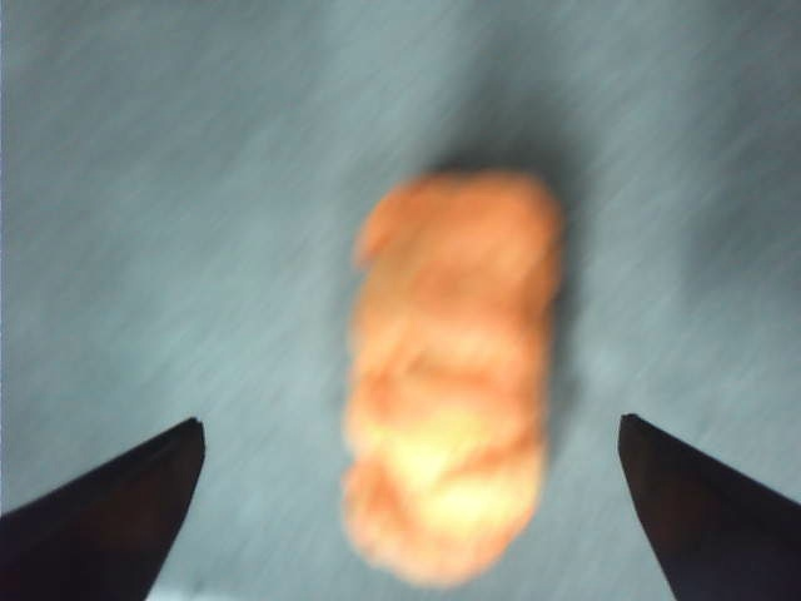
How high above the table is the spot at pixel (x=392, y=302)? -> 3.9 cm.
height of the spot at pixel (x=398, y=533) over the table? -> 4.6 cm.
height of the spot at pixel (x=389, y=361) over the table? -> 4.3 cm.
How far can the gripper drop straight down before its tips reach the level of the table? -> 6.5 cm.
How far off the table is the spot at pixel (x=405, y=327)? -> 4.2 cm.
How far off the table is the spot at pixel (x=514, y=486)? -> 4.2 cm.
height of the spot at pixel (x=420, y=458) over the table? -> 4.8 cm.
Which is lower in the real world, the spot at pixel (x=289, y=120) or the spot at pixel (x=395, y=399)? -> The spot at pixel (x=289, y=120).
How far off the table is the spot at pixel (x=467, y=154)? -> 0.0 cm.
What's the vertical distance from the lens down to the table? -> 17.8 cm.
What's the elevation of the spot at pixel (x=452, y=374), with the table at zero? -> 4.5 cm.
